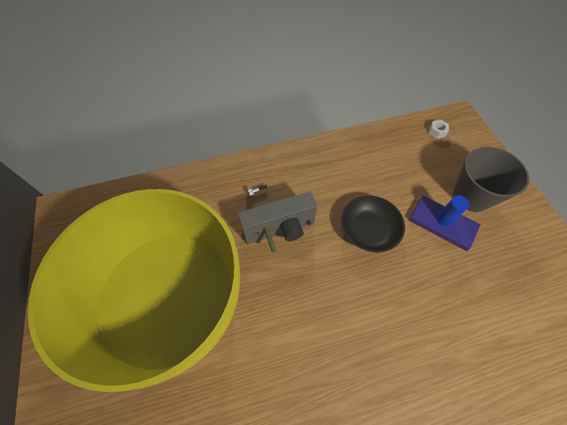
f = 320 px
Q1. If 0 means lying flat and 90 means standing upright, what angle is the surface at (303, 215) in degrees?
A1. 90 deg.

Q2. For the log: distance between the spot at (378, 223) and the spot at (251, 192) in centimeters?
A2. 18 cm.

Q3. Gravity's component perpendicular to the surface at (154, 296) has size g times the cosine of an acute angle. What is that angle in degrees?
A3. 0 deg.

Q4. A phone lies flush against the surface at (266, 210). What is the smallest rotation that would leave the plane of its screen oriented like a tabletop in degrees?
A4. 0 deg.

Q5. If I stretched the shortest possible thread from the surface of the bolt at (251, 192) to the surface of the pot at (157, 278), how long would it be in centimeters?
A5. 8 cm.

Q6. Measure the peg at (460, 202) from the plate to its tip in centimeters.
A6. 4 cm.

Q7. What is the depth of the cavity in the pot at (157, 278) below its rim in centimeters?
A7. 9 cm.

